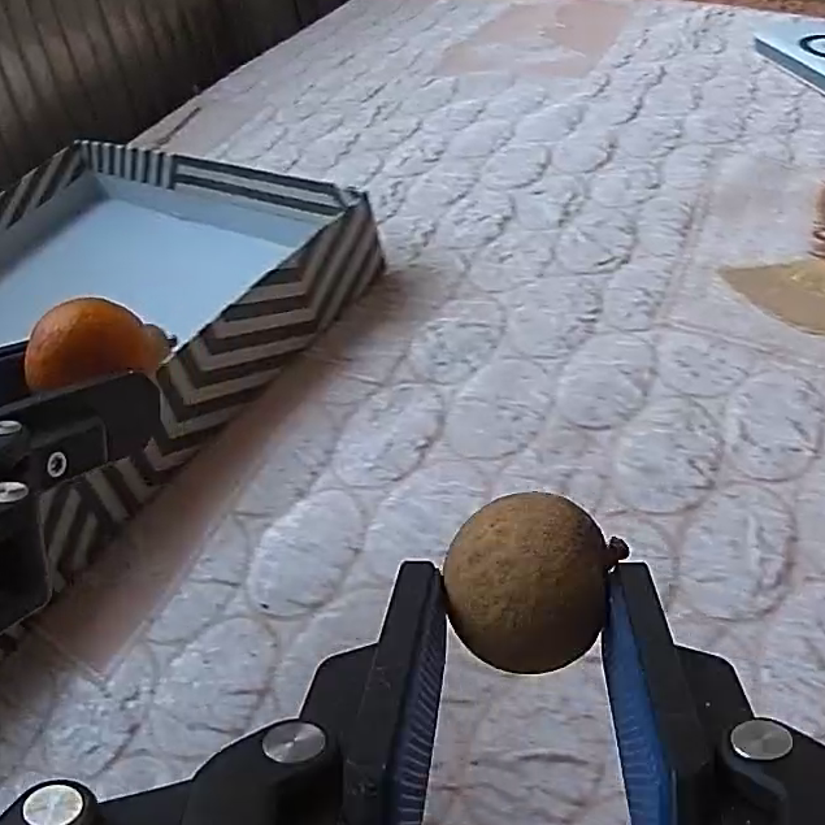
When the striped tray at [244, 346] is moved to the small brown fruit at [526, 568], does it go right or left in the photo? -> right
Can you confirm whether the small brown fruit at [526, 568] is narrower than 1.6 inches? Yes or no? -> yes
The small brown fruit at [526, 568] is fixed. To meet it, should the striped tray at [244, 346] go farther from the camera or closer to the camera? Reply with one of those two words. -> closer
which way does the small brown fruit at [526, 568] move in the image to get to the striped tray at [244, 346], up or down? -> up
